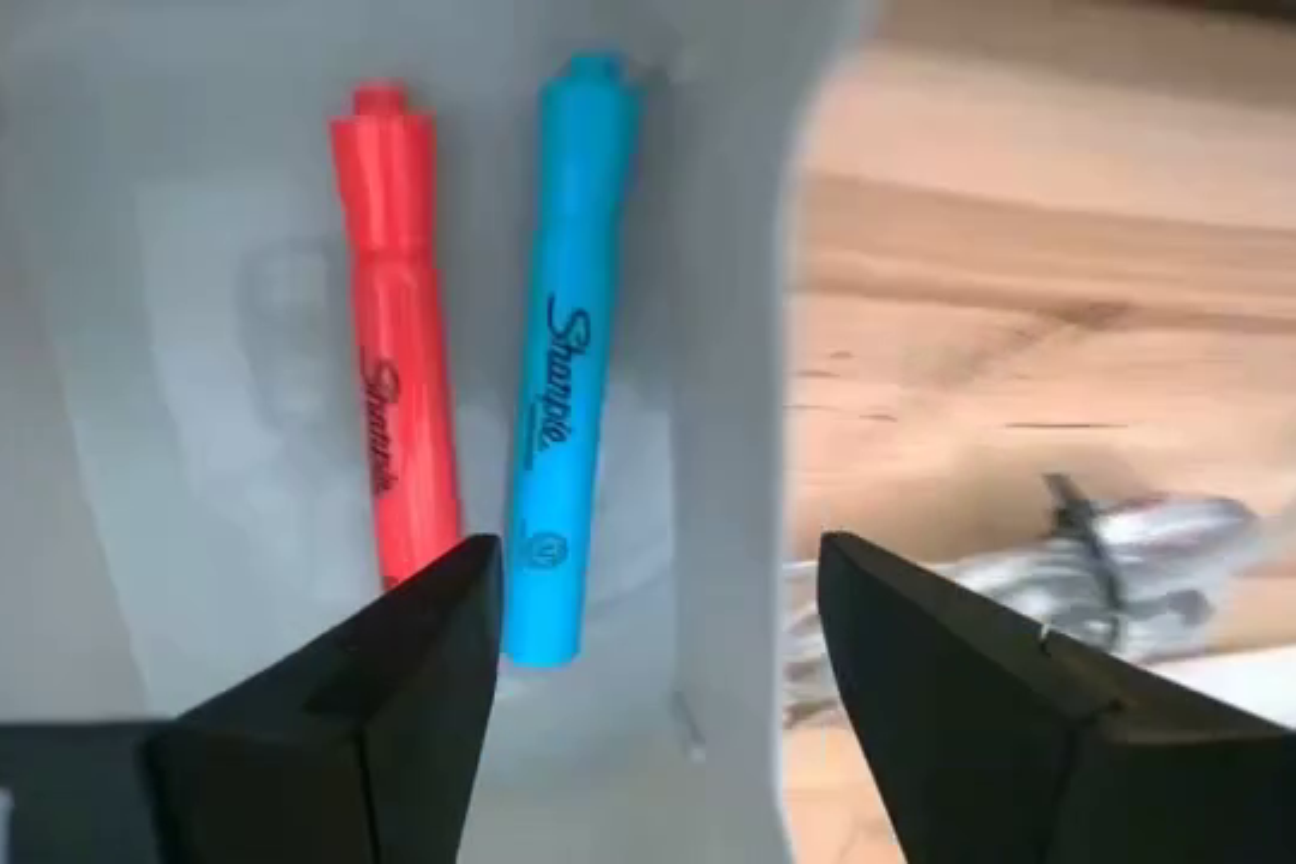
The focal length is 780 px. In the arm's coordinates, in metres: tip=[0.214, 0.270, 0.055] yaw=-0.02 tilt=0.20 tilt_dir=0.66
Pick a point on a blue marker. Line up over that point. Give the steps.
Blue marker: at (565, 361)
Going straight down, the gripper lands at: (597, 461)
Offset right in the image ~ -0.010 m
Offset up in the image ~ 0.026 m
Image right, in the arm's axes = (cos(yaw), sin(yaw)) = (cos(-0.02), sin(-0.02)) = (1.000, -0.020)
Image up, in the arm's axes = (-sin(yaw), cos(yaw)) = (0.020, 1.000)
Move = offset right * image right + offset up * image up = -0.010 * (1.000, -0.020) + 0.026 * (0.020, 1.000) = (-0.009, 0.026) m
Target = tip + move = (0.214, 0.270) + (-0.009, 0.026) = (0.205, 0.296) m
Distance to move = sqrt((-0.009)**2 + 0.026**2) = 0.028 m
Already lined up (within 0.02 m)? 0.028 >= 0.02, so no
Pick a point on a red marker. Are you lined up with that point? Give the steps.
Red marker: at (392, 361)
Going straight down, the gripper lands at: (597, 461)
Offset right in the image ~ -0.042 m
Offset up in the image ~ 0.026 m
Image right, in the arm's axes = (cos(yaw), sin(yaw)) = (cos(-0.02), sin(-0.02)) = (1.000, -0.020)
Image up, in the arm's axes = (-sin(yaw), cos(yaw)) = (0.020, 1.000)
Move = offset right * image right + offset up * image up = -0.042 * (1.000, -0.020) + 0.026 * (0.020, 1.000) = (-0.041, 0.027) m
Target = tip + move = (0.214, 0.270) + (-0.041, 0.027) = (0.173, 0.297) m
Distance to move = sqrt((-0.041)**2 + 0.027**2) = 0.049 m
Lined up (within 0.02 m)? 0.049 >= 0.02, so no
